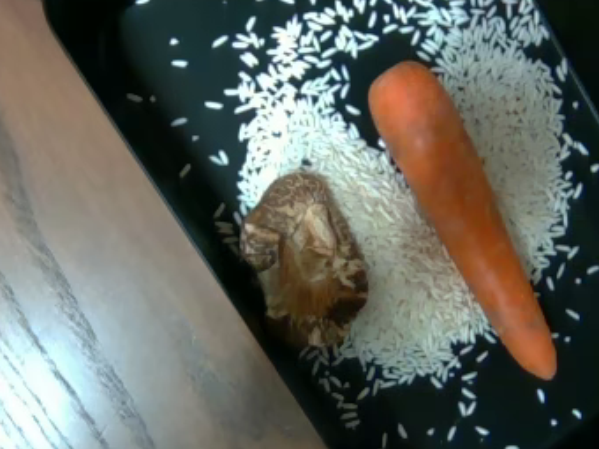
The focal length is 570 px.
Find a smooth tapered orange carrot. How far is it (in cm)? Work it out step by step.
Location: (418, 120)
Edges: (389, 69), (555, 372)
Size in pixels = sqrt((555 - 389)^2 + (372 - 69)^2) = 345 px
Physical size: about 13.7 cm
Depth = focal length * physical size / size in pixels = 570 * 13.7 / 345 = 22.6 cm
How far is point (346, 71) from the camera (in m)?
0.231
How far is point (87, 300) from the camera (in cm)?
22.5
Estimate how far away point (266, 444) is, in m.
0.238
